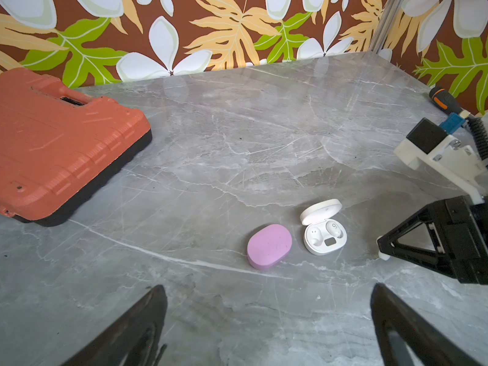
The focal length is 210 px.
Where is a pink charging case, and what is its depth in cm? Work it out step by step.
Pixel: (270, 243)
Edge pixels: (248, 260), (289, 232)
Span in the image = sqrt((289 - 248)^2 + (260 - 232)^2) = 50 px
Real span ≈ 6.0 cm
Depth = focal length * real span / span in the image = 210 * 6.0 / 50 = 25.2 cm
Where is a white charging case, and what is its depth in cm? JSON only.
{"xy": [321, 243], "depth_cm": 26.8}
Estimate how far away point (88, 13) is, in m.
0.401
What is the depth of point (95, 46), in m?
0.438
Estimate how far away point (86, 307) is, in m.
0.217
